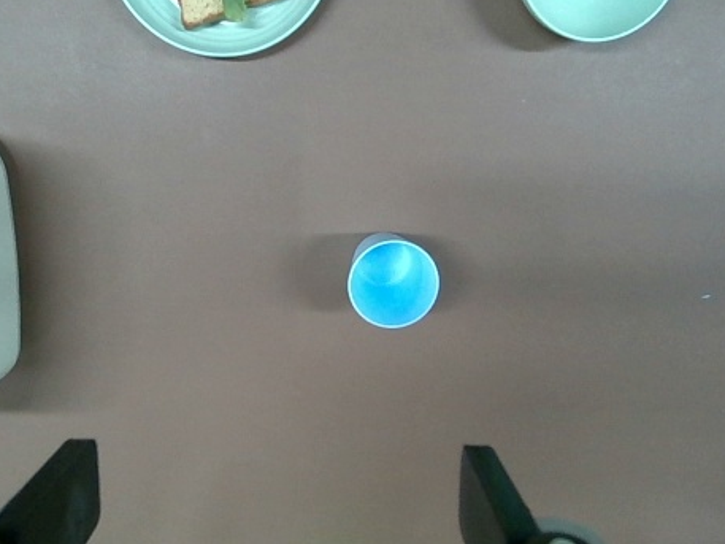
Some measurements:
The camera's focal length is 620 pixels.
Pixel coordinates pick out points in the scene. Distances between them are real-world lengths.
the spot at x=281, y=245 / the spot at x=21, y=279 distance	25.9 cm
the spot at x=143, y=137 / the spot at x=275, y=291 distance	19.3 cm
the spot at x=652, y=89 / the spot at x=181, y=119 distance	43.8 cm
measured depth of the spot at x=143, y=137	55.5 cm
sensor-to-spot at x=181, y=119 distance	55.4 cm
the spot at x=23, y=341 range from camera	59.8 cm
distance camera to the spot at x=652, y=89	58.1 cm
